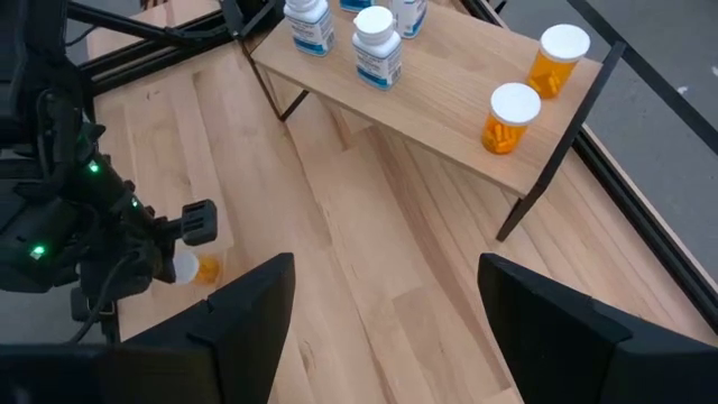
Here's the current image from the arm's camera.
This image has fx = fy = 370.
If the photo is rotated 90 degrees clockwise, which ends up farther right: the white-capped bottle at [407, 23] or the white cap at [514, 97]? the white-capped bottle
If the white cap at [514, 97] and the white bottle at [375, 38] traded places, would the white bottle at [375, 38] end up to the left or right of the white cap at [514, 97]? right
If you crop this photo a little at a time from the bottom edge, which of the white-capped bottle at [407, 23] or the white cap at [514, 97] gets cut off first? the white cap
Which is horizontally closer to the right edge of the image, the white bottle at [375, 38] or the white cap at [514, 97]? the white cap
